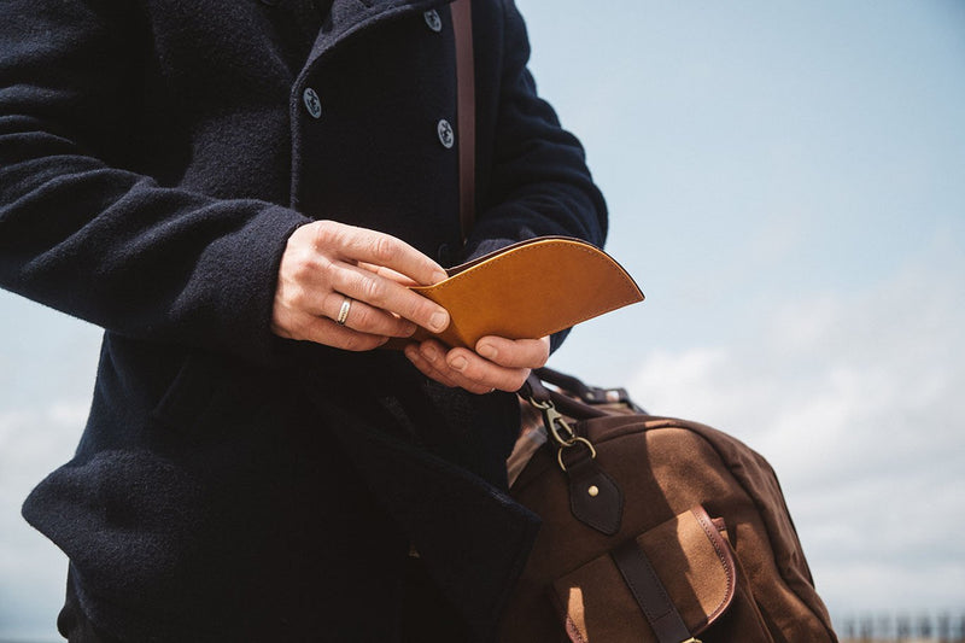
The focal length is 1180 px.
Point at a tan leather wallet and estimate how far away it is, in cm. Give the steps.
Pixel: (528, 292)
Edges: (386, 345), (625, 270)
Apparent span = √((625 − 386)² + (345 − 270)²) = 250 px
Actual span ≈ 15.8 cm
Distance = focal length × actual span ÷ apparent span = 1180 × 15.8 ÷ 250 = 74.6 cm
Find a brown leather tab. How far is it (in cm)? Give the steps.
Pixel: (649, 594)
Edges: (621, 544), (679, 642)
Apparent span = √((679 − 621)² + (642 − 544)²) = 114 px
Actual span ≈ 8.7 cm
Distance = focal length × actual span ÷ apparent span = 1180 × 8.7 ÷ 114 = 90.1 cm
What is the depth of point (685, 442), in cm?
94.5
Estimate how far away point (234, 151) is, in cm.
81.3
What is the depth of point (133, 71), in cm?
82.3
